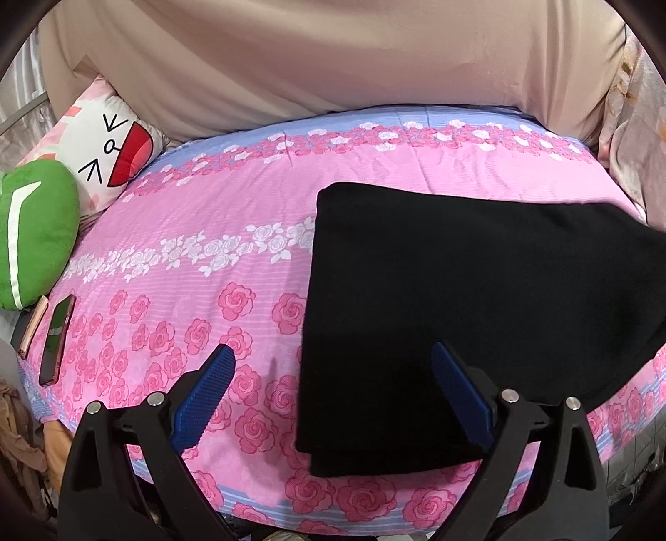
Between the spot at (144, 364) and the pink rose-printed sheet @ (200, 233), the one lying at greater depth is the pink rose-printed sheet @ (200, 233).
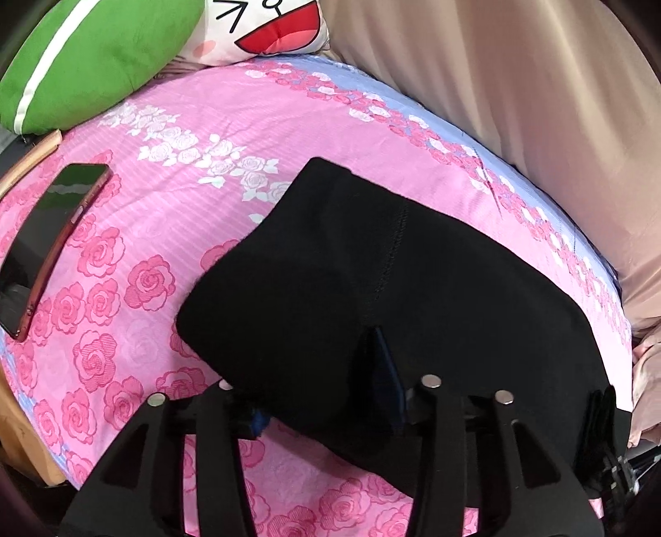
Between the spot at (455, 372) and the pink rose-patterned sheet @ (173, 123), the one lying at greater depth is the pink rose-patterned sheet @ (173, 123).
